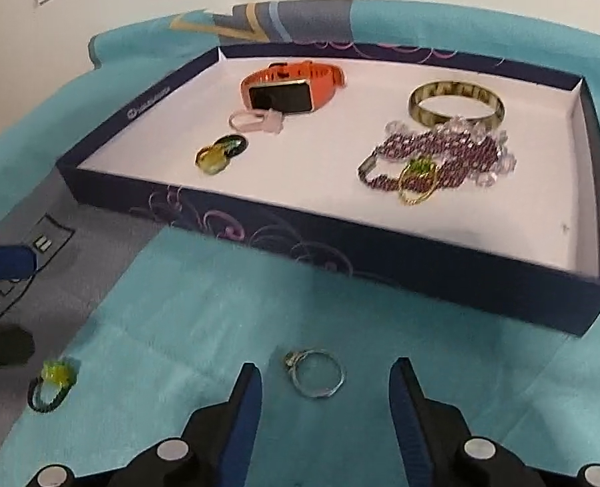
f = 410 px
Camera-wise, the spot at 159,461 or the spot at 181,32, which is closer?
the spot at 159,461
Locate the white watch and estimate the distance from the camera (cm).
not visible
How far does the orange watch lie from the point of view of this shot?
25.2 cm
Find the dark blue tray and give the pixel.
388,265
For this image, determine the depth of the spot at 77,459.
12.4 cm
